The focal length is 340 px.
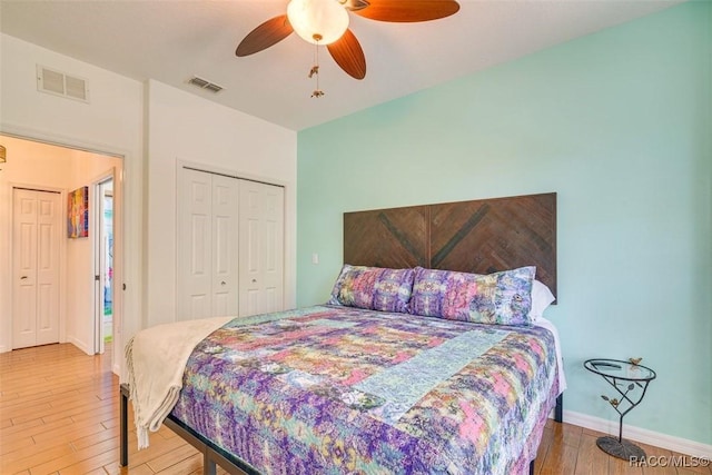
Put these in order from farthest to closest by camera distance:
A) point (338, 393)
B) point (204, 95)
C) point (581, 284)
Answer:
1. point (204, 95)
2. point (581, 284)
3. point (338, 393)

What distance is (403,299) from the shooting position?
103 inches

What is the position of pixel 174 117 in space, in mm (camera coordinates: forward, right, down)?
(3076, -1668, -1102)

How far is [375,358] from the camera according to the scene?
1.46 m

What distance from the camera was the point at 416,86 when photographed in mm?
3053

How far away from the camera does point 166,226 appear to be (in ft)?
9.94

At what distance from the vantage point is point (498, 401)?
112 centimetres

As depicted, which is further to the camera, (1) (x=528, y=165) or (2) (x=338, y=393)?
(1) (x=528, y=165)

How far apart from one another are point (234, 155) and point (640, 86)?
11.2 feet

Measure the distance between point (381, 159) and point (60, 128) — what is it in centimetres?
265

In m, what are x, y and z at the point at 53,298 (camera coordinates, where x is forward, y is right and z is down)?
(4.41, -3.97, 0.80)

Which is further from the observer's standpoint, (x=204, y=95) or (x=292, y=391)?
(x=204, y=95)

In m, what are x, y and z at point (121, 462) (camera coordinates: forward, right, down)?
(1.90, -1.32, 1.27)

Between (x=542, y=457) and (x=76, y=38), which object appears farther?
(x=76, y=38)

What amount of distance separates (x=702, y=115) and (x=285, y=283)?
382cm

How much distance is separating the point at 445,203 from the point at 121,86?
297 cm

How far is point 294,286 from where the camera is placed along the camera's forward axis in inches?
164

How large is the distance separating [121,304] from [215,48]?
7.51 feet

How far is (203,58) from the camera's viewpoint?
8.57 ft

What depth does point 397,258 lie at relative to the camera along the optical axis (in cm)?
322

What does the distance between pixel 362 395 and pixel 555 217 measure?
6.73 ft

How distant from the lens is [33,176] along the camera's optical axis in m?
4.27

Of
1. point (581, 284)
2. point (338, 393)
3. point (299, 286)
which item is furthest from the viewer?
point (299, 286)
